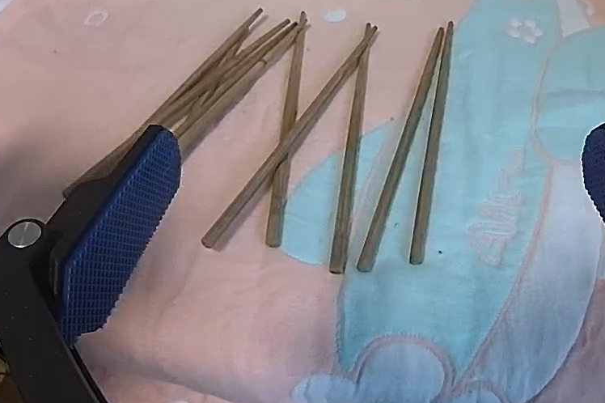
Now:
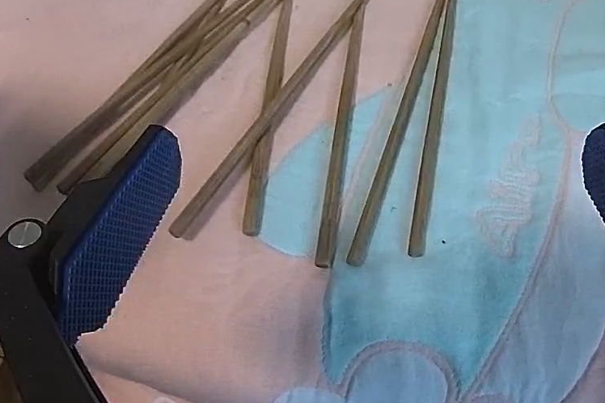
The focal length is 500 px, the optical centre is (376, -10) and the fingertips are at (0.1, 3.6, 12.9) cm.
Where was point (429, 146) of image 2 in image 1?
[427, 171]
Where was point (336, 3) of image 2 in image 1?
[343, 46]
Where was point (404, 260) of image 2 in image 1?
[406, 267]
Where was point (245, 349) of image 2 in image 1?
[269, 344]
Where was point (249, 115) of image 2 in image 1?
[269, 143]
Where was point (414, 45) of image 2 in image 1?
[414, 83]
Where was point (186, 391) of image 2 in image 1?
[212, 384]
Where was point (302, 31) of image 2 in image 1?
[313, 71]
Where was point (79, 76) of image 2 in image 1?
[108, 107]
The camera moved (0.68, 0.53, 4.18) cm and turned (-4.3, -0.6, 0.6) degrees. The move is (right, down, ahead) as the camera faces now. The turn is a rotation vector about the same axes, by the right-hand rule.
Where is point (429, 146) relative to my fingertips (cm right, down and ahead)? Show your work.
Match in image 1: (427, 171)
Lens distortion: too large to triangulate
Depth by eye ≈ 26.3 cm
Right of the camera ≈ 2.9 cm
Down from the camera ≈ 8.6 cm
Offset = (right, down, depth) − fingertips = (2.9, 8.6, 26.3) − (0.1, 3.6, 12.9) = (2.8, 5.0, 13.4) cm
Would the fingertips close on that exact spot? no
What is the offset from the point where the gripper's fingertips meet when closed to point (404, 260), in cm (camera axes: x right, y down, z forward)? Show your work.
Match in image 1: (406, 267)
Lens distortion: too large to triangulate
Depth by eye ≈ 20.5 cm
Right of the camera ≈ 1.3 cm
Down from the camera ≈ 12.4 cm
Offset = (right, down, depth) − fingertips = (1.3, 12.4, 20.5) − (0.1, 3.6, 12.9) = (1.2, 8.8, 7.6) cm
Would the fingertips close on that exact spot? no
